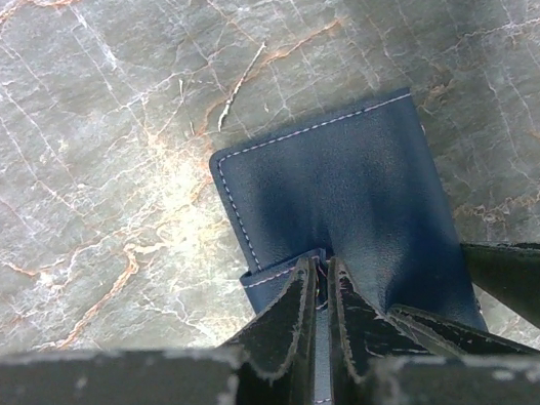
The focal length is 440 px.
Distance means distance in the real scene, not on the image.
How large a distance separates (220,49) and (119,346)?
120mm

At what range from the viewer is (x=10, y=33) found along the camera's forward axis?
163mm

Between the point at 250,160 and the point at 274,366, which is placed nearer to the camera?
the point at 274,366

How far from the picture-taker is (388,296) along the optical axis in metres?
0.16

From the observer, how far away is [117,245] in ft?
0.57

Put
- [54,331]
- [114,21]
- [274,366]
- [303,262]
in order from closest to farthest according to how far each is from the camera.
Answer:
[274,366] → [303,262] → [114,21] → [54,331]

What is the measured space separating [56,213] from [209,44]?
0.08 meters

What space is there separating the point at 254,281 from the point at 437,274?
0.07 meters

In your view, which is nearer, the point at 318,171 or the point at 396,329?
the point at 396,329

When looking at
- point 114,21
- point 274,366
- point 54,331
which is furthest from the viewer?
point 54,331

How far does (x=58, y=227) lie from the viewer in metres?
0.17

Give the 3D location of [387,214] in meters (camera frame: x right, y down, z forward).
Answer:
(0.042, 0.004, 0.155)

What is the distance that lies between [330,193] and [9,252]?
121 millimetres

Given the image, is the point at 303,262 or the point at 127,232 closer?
the point at 303,262

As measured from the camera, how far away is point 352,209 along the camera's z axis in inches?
6.13

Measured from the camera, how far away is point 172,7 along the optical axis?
159 mm

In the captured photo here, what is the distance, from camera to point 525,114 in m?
0.16

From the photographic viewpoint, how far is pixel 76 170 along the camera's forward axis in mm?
170

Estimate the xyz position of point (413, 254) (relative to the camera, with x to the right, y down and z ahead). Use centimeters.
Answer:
(5.3, 1.9, 15.7)

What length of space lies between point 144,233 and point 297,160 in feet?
0.21

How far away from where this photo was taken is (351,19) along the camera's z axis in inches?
6.15

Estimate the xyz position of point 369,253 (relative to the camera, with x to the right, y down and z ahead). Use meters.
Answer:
(0.036, 0.019, 0.157)

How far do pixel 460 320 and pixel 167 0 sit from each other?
0.517 ft
